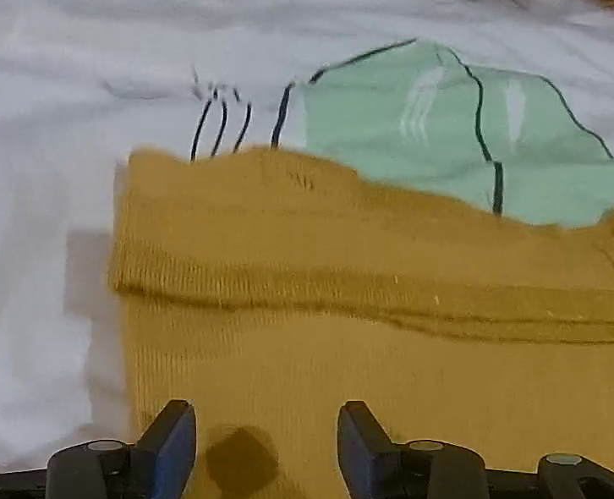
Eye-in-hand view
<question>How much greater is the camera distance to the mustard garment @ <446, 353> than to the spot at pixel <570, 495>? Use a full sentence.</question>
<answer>Along the optical axis, the mustard garment @ <446, 353> is offset behind the spot at pixel <570, 495> by 14.7 centimetres.</answer>
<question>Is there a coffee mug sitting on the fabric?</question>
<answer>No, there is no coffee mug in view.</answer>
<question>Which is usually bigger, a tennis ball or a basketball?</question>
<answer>A basketball is bigger than a tennis ball.</answer>
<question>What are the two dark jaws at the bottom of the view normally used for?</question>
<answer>Gripping and picking things up</answer>
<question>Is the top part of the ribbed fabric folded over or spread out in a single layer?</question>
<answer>It is folded over, leaving a band along the top.</answer>
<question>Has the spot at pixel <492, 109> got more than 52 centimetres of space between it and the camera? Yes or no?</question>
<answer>No.</answer>
